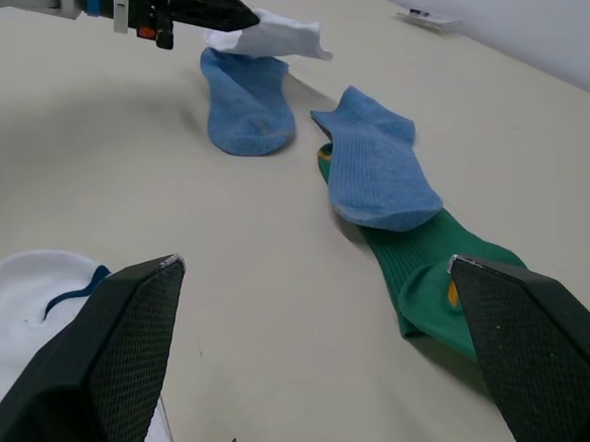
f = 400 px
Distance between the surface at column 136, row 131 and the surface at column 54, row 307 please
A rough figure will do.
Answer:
around 17 centimetres
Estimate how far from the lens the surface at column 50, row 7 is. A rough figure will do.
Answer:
around 29 centimetres
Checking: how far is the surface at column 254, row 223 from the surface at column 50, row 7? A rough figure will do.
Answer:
around 23 centimetres
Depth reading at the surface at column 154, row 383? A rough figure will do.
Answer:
around 8 centimetres
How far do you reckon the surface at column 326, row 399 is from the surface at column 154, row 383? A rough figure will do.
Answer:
around 13 centimetres
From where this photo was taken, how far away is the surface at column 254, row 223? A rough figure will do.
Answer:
around 27 centimetres
